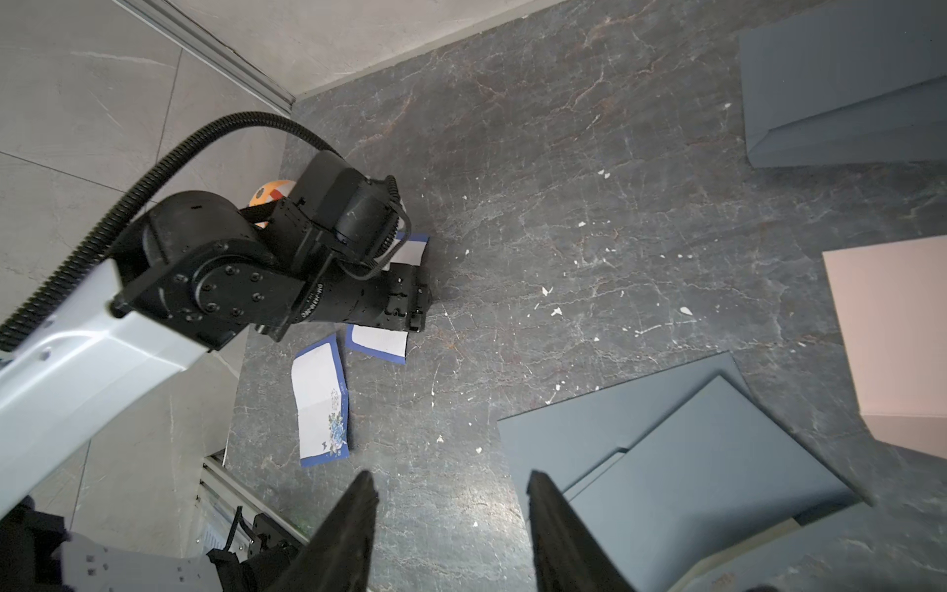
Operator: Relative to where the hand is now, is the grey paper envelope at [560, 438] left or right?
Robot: Right.
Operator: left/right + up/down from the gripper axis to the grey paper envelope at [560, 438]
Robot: 101 mm right; 176 mm down.
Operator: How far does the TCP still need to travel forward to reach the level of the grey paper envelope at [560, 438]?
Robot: 173 mm.
